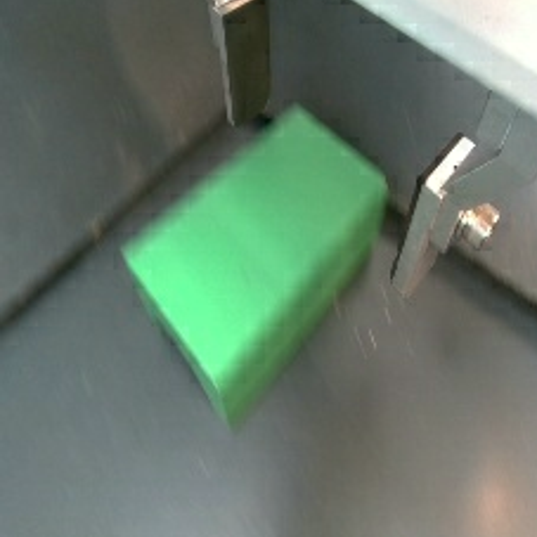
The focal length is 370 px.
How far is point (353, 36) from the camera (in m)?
0.20
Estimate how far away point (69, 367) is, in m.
0.16
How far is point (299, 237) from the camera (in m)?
0.15
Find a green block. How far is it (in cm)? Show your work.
Location: (244, 266)
Edge pixels: (176, 340), (360, 156)
Size in pixels = √((360 − 176)² + (340 − 156)²) = 260 px
Physical size ≈ 10.1 cm
Distance from the camera = focal length × physical size ÷ size in pixels = 370 × 10.1 ÷ 260 = 14.4 cm
